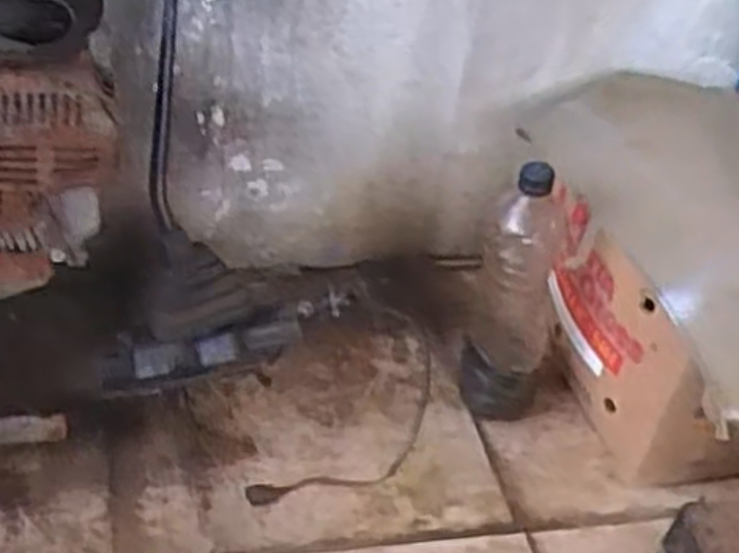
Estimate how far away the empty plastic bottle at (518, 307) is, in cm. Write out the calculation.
Edges: (542, 161), (489, 421)
True size ≈ 27.1 cm
Apparent size = √((542 - 489)² + (421 - 161)²) = 265 px
Focal length ≈ 1040 px
Distance from the camera = focal length · true size / apparent size = 1040 · 27.1 / 265 = 106.4 cm
